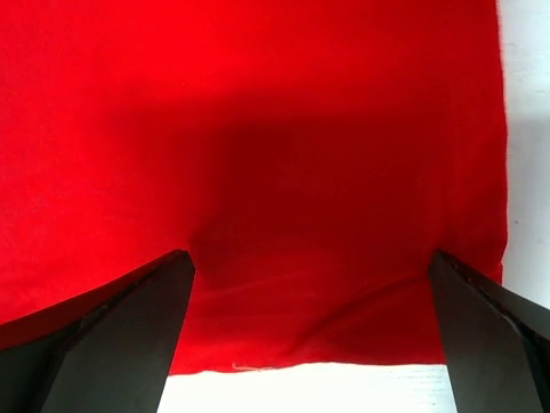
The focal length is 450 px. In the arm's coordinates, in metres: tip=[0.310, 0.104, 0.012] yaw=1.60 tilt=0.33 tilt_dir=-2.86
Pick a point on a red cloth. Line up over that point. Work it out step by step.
Red cloth: at (263, 103)
Going straight down, the gripper lands at: (312, 258)
Gap right in the image ≈ -0.011 m
Gap up in the image ≈ 0.054 m
Image right, in the arm's axes = (cos(yaw), sin(yaw)) = (cos(1.60), sin(1.60)) = (-0.029, 1.000)
Image up, in the arm's axes = (-sin(yaw), cos(yaw)) = (-1.000, -0.029)
Move = gap right × image right + gap up × image up = -0.011 × (-0.029, 1.000) + 0.054 × (-1.000, -0.029) = (-0.054, -0.013) m
Goal = tip + move = (0.310, 0.104) + (-0.054, -0.013) = (0.256, 0.091) m
Distance to move = √((-0.054)² + (-0.013)²) = 0.056 m
Lined up already (within 0.02 m)? 0.056 ≥ 0.02, so no
